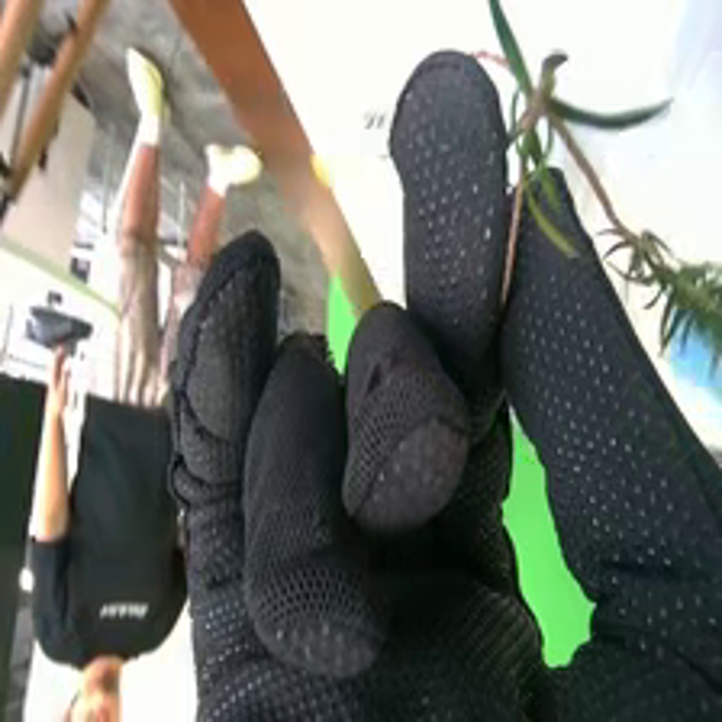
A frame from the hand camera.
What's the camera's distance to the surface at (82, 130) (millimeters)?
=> I'd estimate 1720 mm.
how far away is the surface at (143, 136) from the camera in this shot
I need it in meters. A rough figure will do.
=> The camera is 1.45 m from the surface at (143, 136).
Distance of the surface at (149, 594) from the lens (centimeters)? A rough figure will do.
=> About 119 cm from the camera.
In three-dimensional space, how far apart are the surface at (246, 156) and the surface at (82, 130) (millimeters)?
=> It's about 870 mm.
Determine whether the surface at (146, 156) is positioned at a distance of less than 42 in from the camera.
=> no
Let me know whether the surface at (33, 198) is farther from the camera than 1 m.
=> yes
